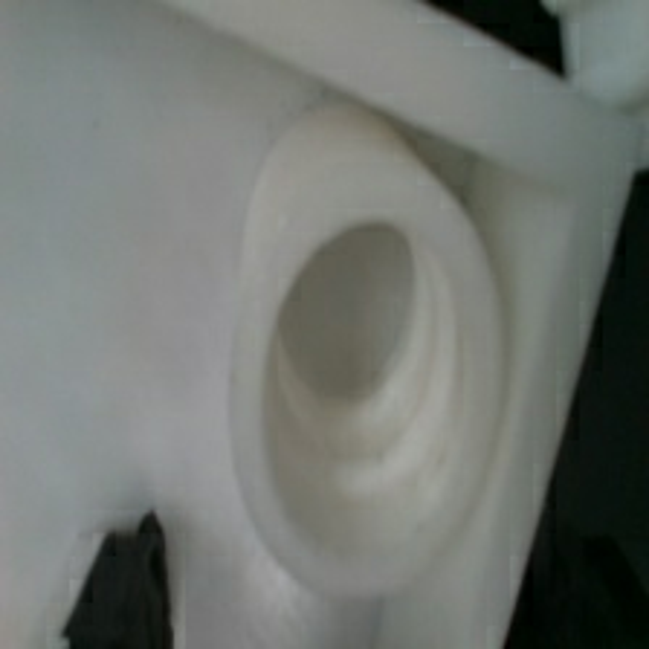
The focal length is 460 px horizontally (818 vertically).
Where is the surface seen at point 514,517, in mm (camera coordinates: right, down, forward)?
(24, 14, 59)

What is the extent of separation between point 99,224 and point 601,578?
0.277 feet

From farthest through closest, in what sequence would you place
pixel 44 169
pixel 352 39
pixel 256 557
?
1. pixel 256 557
2. pixel 44 169
3. pixel 352 39

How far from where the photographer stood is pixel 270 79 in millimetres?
70

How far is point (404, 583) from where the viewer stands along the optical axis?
60 millimetres

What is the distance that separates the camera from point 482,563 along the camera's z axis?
0.201 ft

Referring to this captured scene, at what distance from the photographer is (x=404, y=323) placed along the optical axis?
77 millimetres

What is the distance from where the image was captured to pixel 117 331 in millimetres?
75

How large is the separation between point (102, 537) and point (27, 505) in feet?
0.042

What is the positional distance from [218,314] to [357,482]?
0.029m

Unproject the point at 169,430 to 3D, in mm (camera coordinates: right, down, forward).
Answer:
(-28, 11, 80)

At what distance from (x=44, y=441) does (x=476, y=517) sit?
0.070 m

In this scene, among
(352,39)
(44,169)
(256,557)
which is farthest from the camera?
(256,557)

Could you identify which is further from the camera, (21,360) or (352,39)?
(21,360)

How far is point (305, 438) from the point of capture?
6.9 cm

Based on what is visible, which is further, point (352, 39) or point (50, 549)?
point (50, 549)

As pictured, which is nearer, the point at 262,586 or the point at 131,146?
the point at 131,146

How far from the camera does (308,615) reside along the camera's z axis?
94 mm

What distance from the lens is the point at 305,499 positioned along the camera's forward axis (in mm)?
61

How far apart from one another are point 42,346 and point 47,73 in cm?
2.4

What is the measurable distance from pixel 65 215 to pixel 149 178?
0.013 m

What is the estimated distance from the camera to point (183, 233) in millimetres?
73

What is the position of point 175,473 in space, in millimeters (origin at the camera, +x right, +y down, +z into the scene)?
(-28, 16, 82)
